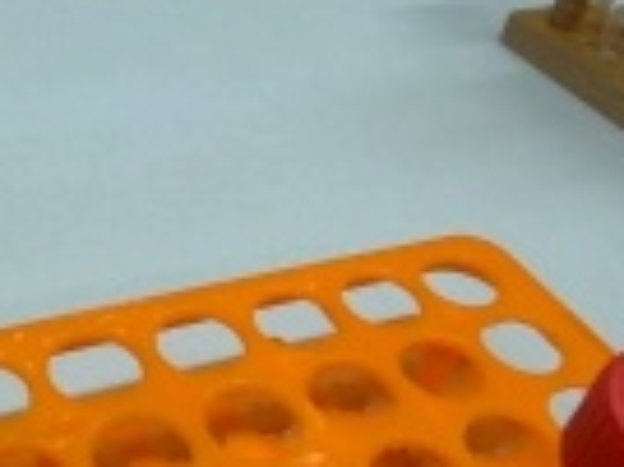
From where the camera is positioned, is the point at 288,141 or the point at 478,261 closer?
the point at 478,261

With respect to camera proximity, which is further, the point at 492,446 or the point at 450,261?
the point at 450,261

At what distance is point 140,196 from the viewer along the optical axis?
0.320m

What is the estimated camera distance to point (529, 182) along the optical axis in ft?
1.229

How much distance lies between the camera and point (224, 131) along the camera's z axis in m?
0.360

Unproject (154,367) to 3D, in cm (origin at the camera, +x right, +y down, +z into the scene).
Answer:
(-3.1, 2.6, 19.2)

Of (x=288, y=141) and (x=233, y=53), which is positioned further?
(x=233, y=53)

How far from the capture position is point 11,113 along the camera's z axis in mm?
343

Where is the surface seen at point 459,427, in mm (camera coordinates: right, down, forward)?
(28, 38, 197)

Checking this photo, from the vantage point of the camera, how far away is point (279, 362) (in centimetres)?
20.1

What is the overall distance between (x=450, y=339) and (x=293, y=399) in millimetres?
43

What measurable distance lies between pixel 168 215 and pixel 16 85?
8.8 centimetres

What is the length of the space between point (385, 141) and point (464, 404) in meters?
0.189

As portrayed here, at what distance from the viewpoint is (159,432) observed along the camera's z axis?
0.182 meters

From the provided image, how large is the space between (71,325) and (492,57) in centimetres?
30.2

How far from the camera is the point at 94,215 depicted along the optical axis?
12.10 inches

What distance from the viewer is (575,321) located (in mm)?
231

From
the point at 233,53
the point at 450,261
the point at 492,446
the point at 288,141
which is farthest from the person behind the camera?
the point at 233,53

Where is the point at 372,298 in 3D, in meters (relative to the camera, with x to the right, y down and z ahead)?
(0.017, 0.019, 0.292)

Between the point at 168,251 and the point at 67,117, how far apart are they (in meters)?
0.078

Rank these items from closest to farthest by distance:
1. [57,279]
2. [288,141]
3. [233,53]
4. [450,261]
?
[450,261], [57,279], [288,141], [233,53]

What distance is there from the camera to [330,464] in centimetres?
18.2

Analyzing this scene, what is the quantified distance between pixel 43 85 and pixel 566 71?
0.221 metres
